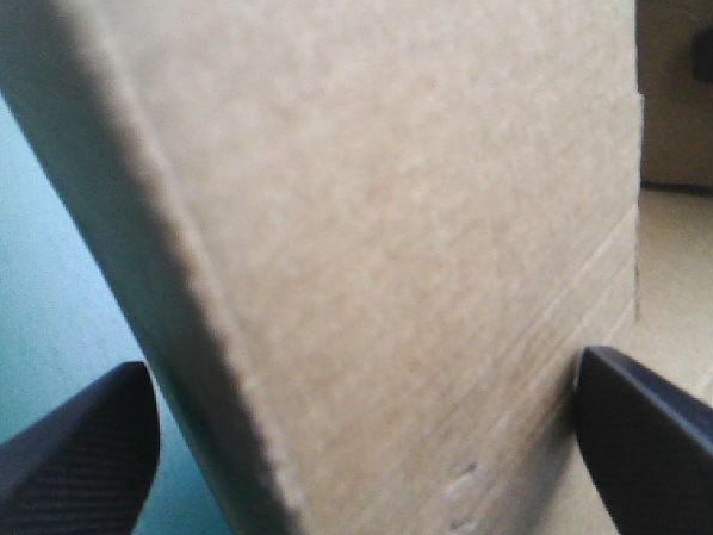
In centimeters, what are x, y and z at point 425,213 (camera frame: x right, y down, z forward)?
(1.0, -0.8, 8.2)

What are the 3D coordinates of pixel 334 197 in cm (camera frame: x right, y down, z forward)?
(-0.3, -0.9, 7.1)

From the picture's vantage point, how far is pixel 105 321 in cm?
40.4

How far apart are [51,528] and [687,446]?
3.51 inches

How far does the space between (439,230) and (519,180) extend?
0.067ft

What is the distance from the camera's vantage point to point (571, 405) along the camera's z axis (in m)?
0.124

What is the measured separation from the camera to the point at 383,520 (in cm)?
8.8

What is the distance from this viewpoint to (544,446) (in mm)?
119

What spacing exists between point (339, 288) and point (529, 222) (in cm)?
4.3

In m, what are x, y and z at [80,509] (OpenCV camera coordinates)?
(-0.042, 0.037, 0.093)

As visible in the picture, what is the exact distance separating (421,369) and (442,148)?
0.033 metres

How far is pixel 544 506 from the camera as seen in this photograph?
124 mm

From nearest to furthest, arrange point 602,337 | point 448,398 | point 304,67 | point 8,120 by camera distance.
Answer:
point 304,67 → point 448,398 → point 602,337 → point 8,120

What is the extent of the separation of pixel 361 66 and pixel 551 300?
0.062 meters

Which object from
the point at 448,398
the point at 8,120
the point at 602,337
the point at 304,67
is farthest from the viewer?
the point at 8,120

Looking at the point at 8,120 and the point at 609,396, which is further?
the point at 8,120

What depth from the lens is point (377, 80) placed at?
0.072 metres

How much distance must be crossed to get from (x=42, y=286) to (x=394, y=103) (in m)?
0.394

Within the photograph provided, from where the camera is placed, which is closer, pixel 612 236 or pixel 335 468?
pixel 335 468

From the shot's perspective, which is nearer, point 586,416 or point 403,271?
point 403,271

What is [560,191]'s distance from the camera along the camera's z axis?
10.5 cm

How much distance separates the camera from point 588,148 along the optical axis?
110 mm

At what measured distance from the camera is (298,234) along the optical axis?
6.8cm
